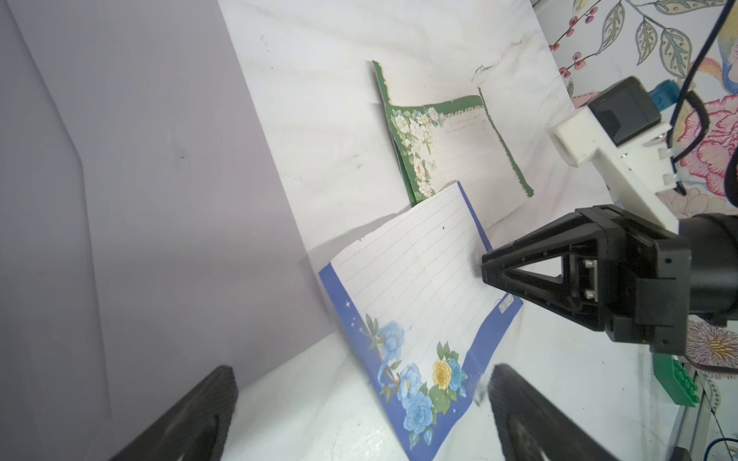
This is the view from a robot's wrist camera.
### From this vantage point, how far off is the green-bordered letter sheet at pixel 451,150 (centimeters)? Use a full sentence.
The green-bordered letter sheet at pixel 451,150 is at a depth of 26.0 centimeters.

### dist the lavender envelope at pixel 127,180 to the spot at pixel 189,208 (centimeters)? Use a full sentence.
The direct distance between the lavender envelope at pixel 127,180 and the spot at pixel 189,208 works out to 2.6 centimeters.

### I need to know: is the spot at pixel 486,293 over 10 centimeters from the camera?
yes

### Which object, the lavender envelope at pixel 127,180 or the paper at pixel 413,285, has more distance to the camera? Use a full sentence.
As for the lavender envelope at pixel 127,180 and the paper at pixel 413,285, the farther away is the paper.

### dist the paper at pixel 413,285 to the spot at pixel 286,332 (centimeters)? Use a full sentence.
Between the paper at pixel 413,285 and the spot at pixel 286,332, the distance is 9.1 centimeters.

